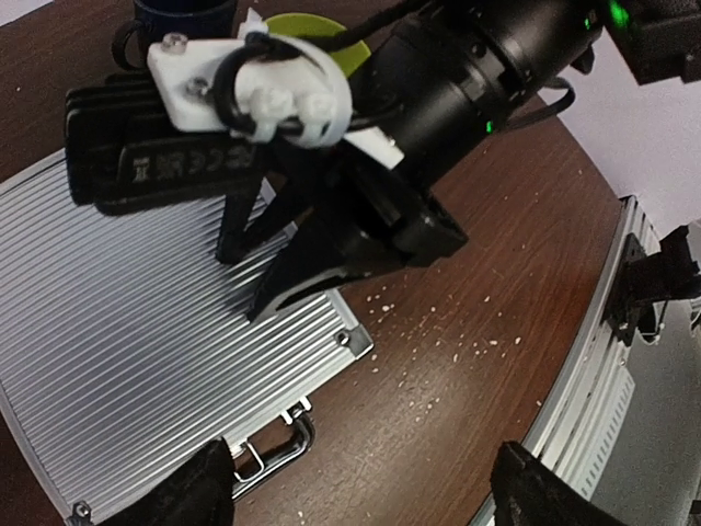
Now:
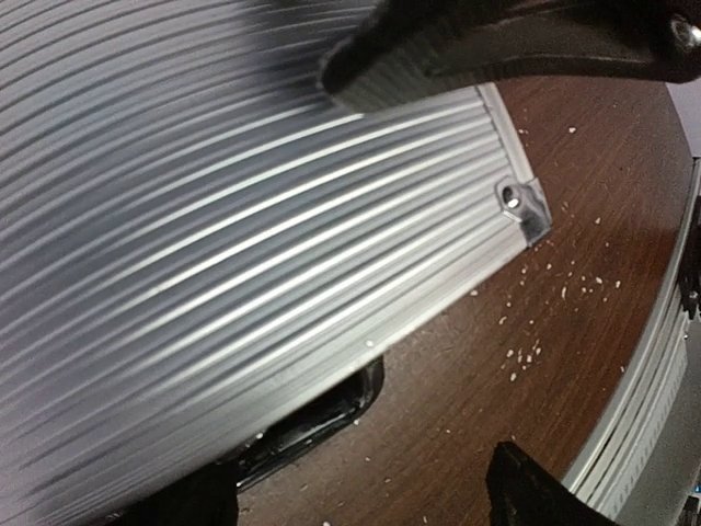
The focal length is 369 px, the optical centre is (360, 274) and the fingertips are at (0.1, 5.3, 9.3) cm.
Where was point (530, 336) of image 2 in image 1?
[427, 393]
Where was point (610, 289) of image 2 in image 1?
[508, 346]
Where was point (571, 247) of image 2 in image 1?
[459, 325]
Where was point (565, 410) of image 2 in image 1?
[477, 438]
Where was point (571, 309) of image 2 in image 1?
[465, 368]
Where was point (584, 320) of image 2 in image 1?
[481, 374]
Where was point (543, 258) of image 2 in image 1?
[431, 338]
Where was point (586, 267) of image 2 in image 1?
[477, 336]
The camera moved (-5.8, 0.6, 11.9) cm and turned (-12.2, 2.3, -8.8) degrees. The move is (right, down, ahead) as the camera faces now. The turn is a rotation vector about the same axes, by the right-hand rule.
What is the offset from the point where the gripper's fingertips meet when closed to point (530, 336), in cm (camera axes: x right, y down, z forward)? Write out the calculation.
Match in image 1: (427, 393)
Lens distortion: too large to triangulate
Depth ≈ 18.1 cm
Right of the camera ≈ 9.1 cm
Down from the camera ≈ 3.3 cm
Offset = (right, down, depth) - fingertips = (9.1, 3.3, 18.1) - (0.1, 5.3, 9.3) = (9.0, -2.0, 8.8) cm
Would the fingertips close on that exact spot? no
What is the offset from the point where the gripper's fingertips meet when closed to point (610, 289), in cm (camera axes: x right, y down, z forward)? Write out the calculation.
Match in image 1: (508, 346)
Lens distortion: too large to triangulate
Depth ≈ 22.3 cm
Right of the camera ≈ 17.9 cm
Down from the camera ≈ 1.1 cm
Offset = (right, down, depth) - fingertips = (17.9, 1.1, 22.3) - (0.1, 5.3, 9.3) = (17.8, -4.2, 13.0) cm
Would the fingertips close on that exact spot? no
